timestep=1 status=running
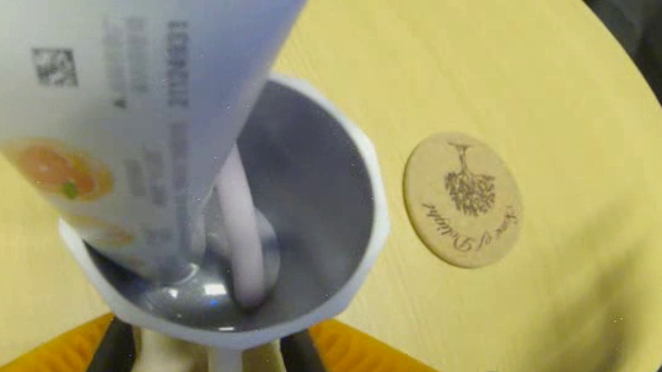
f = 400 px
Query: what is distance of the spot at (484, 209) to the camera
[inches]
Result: Approx. 9.5in
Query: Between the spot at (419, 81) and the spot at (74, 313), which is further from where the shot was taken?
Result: The spot at (419, 81)
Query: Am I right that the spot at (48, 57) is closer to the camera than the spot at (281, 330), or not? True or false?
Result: True
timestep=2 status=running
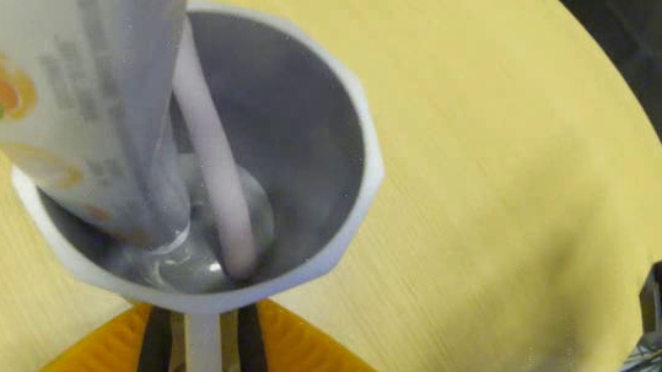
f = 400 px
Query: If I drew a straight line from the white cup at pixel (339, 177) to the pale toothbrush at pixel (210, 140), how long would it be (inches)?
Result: Approx. 1.4in
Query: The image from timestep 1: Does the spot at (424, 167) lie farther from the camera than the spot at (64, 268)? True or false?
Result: True
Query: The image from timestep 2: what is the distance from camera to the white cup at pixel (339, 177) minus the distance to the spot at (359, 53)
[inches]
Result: Approx. -4.8in
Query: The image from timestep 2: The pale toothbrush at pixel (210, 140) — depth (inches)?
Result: Approx. 3.6in
